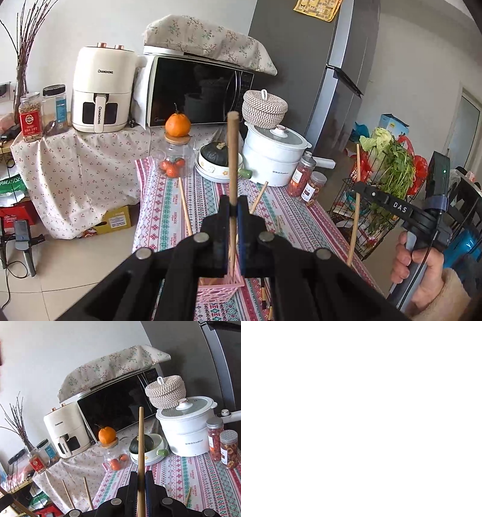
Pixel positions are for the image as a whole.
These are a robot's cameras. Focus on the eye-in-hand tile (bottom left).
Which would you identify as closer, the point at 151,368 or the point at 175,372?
the point at 151,368

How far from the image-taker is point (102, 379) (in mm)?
630

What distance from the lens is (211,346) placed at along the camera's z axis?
1.418 ft

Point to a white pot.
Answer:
[187,431]

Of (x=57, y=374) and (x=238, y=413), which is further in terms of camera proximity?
(x=57, y=374)

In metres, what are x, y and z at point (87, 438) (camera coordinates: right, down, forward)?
(-0.199, 0.110, 0.787)

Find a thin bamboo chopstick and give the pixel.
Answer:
(140, 444)

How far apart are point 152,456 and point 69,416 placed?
496mm

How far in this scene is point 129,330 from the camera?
2.964 ft

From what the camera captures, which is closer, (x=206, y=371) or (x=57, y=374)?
(x=206, y=371)

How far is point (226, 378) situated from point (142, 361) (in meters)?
0.40

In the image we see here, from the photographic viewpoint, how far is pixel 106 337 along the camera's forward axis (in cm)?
89.3

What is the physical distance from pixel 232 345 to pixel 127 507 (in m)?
0.70

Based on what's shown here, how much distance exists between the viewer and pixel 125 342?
91.8cm

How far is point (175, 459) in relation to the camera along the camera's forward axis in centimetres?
48.2

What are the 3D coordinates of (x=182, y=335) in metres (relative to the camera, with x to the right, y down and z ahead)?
(0.298, -0.455, 0.566)

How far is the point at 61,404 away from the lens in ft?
2.49

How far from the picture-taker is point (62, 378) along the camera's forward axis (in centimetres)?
89.8

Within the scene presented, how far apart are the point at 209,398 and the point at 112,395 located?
44.4 centimetres
